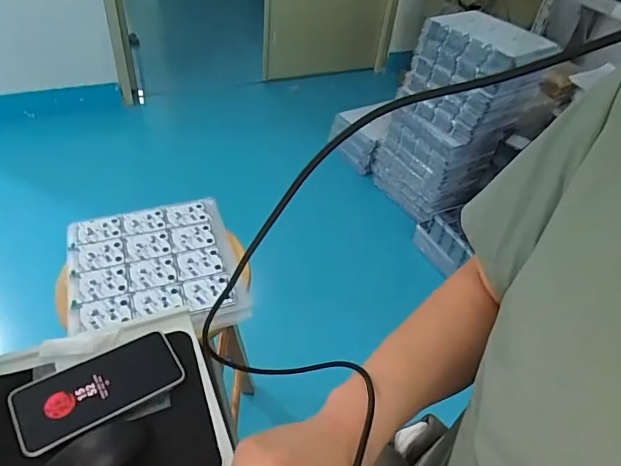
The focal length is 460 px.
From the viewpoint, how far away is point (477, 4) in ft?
6.584

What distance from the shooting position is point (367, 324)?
1.900 meters

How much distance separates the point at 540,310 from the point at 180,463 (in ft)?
1.200

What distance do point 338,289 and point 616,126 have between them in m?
1.625

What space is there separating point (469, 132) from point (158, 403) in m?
1.269

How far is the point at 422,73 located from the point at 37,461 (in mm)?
1513

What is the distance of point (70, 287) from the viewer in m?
0.680

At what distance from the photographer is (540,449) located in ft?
0.868

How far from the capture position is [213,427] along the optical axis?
1.615 feet

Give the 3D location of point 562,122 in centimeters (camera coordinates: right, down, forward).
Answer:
(19.3, -8.4, 35.1)

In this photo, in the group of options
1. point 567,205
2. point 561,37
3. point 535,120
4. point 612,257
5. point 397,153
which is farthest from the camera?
point 561,37

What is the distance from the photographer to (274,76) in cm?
270.8

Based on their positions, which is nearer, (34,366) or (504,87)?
(34,366)

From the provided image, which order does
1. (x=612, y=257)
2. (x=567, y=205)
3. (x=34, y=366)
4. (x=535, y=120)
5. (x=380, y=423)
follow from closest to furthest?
(x=612, y=257) < (x=567, y=205) < (x=380, y=423) < (x=34, y=366) < (x=535, y=120)

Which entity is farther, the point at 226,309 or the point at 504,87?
the point at 504,87

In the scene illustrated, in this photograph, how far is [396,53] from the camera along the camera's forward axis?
2.718 m

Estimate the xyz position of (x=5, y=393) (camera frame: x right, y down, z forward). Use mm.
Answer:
(-321, 169, 484)

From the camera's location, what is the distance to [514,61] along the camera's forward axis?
129.7 centimetres

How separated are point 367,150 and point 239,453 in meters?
1.695

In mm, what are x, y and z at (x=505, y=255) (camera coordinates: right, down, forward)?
(176, 20, 416)

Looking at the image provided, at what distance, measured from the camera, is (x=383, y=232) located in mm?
1920

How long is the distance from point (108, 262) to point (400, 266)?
1.437m

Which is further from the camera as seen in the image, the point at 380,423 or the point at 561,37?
the point at 561,37
